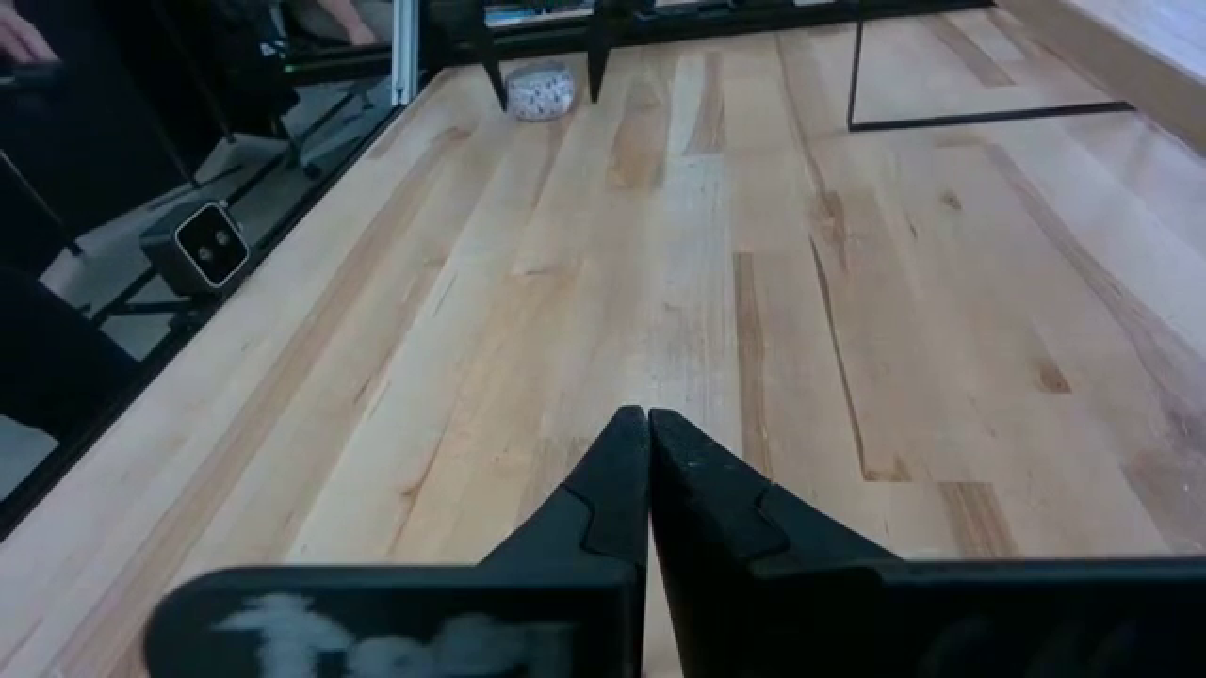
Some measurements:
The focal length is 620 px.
the speckled white cup how wide
No need to be exact.
Answer:
Approximately 56 mm
Estimate how far from the lens the speckled white cup is. No need to be exact.
Answer:
Approximately 531 mm
